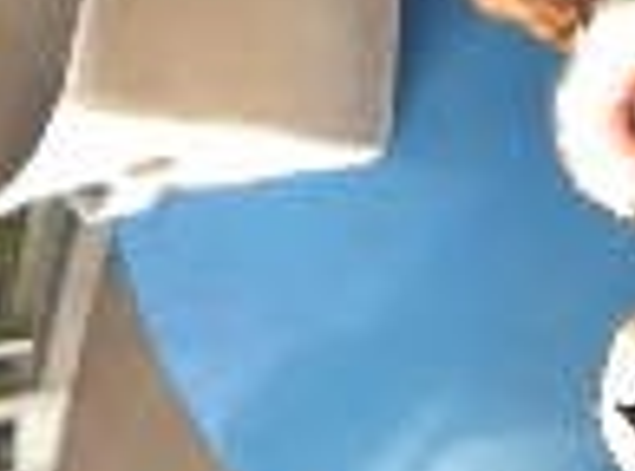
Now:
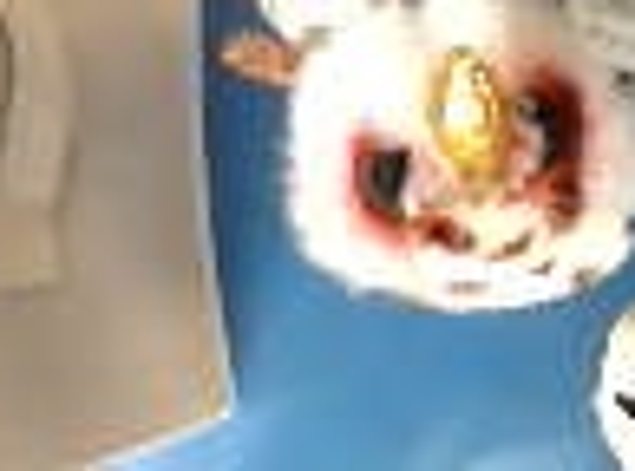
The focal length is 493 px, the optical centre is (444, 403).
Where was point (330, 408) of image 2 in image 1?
[468, 319]
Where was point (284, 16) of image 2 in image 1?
out of view
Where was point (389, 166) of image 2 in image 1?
out of view
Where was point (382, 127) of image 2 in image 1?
out of view
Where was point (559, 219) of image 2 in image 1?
out of view
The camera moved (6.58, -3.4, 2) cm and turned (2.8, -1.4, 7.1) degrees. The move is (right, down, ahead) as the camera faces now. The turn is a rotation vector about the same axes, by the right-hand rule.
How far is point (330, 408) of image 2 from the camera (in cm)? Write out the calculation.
Match in image 1: (468, 319)
Lens distortion: small
With the camera's turn undone = (468, 319) rotated by (-2.8, 1.4, -7.1) degrees = (471, 340)
Shift in x = 471 − 330 = 141 px
Pixels from centre = 471 − 444 = 27 px
Depth = (focal length × move right − pixels from centre × move ahead) ÷ shift = (493 × 6.58 − 27 × 2) ÷ 141 = (3243.94 − 54) ÷ 141 = 3189.94 ÷ 141 = 22.6 cm
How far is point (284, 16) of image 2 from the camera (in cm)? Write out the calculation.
Match in image 1: out of view, so can't triangulate
Depth ≈ 10.1 cm
